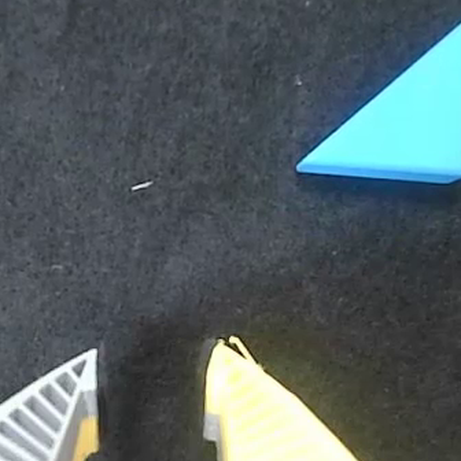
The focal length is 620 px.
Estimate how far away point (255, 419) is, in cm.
10.3
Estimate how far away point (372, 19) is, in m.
0.14
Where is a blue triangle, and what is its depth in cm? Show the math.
Location: (405, 124)
Opposite edges: (382, 90), (459, 180)
Apparent size = √((459 − 382)² + (180 − 90)²) = 118 px
Real size ≈ 2.4 cm
Depth = focal length × real size / apparent size = 620 × 2.4 / 118 = 12.6 cm
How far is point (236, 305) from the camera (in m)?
0.14
